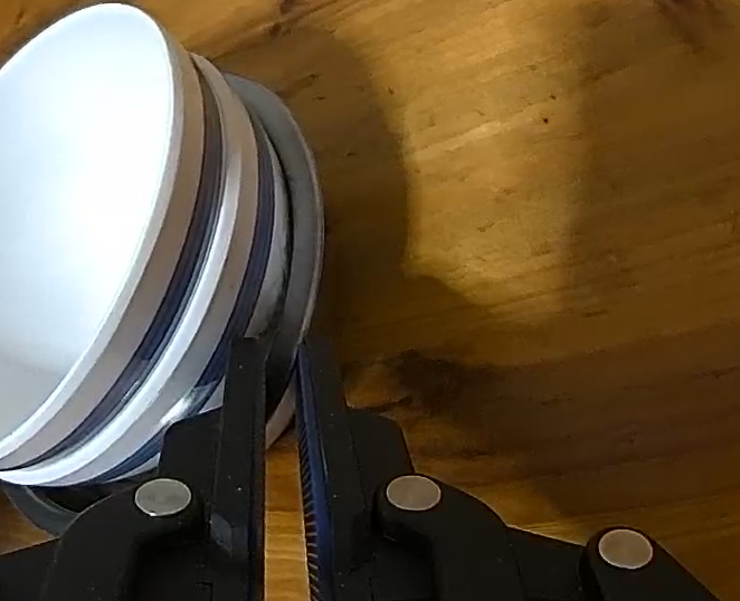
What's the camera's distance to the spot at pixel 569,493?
13.7 cm, roughly.

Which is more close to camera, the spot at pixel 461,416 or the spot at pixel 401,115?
The spot at pixel 461,416.

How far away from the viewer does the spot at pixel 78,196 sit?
The depth is 16.2 cm.

